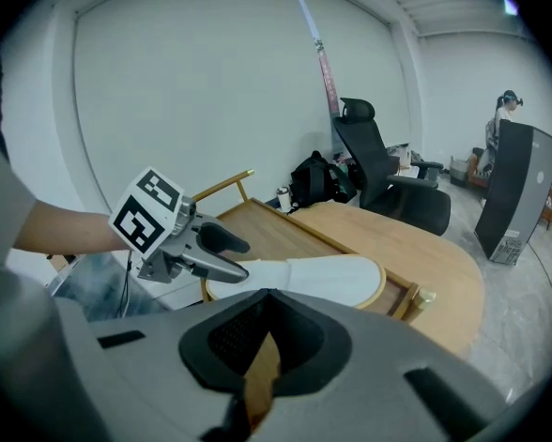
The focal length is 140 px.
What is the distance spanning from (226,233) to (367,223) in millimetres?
701

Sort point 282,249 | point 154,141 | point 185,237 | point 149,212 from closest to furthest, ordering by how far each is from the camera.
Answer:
point 149,212, point 185,237, point 282,249, point 154,141

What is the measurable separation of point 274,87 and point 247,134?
0.396m

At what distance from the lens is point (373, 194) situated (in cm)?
84.7

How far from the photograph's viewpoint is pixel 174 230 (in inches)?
6.05

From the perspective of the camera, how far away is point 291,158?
1025mm

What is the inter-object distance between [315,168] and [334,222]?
14.00 inches

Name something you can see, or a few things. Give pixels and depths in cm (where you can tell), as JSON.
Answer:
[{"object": "slipper", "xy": [329, 275]}, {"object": "tabletop", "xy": [418, 247]}, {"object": "tray", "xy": [268, 223], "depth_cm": 47.1}]

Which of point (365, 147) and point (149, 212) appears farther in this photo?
point (365, 147)

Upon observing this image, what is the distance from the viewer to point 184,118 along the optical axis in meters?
0.621

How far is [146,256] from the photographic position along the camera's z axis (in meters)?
0.128

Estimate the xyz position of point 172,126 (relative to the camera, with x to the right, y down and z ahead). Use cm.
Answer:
(-59.1, -54.7, 60.8)

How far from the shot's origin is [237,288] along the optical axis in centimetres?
19.3

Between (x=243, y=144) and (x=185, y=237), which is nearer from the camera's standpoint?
(x=185, y=237)

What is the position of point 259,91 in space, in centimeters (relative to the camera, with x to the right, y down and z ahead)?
(-9.9, -84.5, 72.9)

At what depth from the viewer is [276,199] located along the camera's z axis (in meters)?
1.098

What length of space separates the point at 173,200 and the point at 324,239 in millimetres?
301

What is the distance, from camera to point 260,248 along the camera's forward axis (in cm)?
38.2
